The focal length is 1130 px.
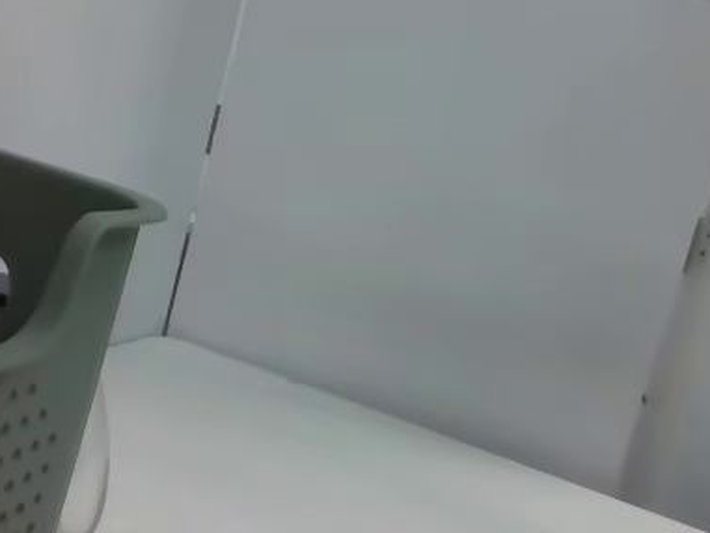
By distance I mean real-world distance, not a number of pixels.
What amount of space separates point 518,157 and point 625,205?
88 mm

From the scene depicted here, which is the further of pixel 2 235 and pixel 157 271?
pixel 157 271

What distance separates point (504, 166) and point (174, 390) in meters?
0.31

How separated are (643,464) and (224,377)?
1.098ft

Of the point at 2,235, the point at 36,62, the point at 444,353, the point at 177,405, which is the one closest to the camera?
the point at 2,235

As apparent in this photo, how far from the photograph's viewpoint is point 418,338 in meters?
0.94

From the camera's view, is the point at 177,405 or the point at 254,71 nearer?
the point at 177,405

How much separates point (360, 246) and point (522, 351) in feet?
0.51

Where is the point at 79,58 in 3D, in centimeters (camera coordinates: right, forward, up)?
(-18.4, 74.7, 13.9)

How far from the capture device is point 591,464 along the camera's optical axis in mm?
915

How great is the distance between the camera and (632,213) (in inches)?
35.04

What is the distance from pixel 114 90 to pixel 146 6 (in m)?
0.07

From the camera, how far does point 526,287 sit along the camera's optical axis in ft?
3.00

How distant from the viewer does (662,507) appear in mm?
911

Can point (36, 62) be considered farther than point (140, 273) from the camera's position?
No

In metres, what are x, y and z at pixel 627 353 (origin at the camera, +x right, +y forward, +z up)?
(0.209, 0.901, -0.067)

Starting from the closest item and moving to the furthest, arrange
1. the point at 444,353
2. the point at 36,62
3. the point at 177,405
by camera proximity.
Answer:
the point at 36,62, the point at 177,405, the point at 444,353

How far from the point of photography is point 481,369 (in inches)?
36.50

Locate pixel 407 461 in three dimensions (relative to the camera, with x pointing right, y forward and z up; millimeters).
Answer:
(37, 830, -141)

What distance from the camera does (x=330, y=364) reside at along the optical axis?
37.62 inches

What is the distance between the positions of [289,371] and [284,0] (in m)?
0.31

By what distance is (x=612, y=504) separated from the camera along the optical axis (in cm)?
85.9

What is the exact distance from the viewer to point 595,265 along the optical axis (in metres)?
0.90
